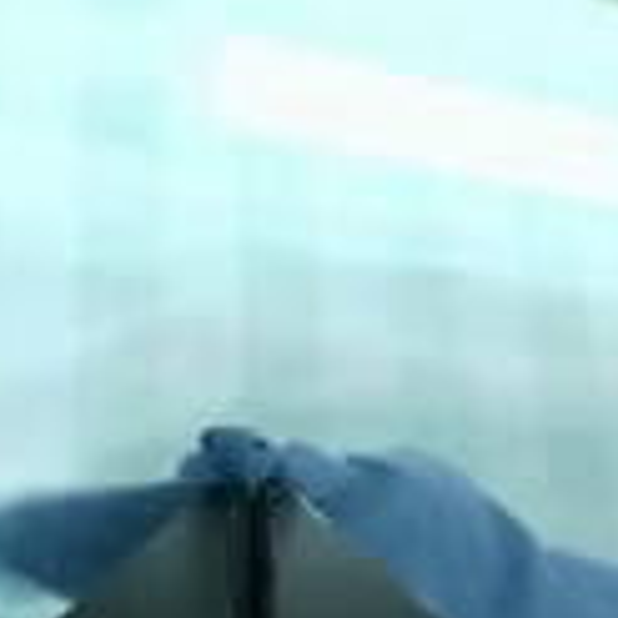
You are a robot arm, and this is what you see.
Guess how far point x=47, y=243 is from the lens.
0.495 m
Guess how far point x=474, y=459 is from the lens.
0.549 m
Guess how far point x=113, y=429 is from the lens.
0.475 m
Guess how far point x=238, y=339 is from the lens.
0.518 m
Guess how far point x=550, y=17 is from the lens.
0.694 m
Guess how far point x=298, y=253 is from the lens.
0.550 m
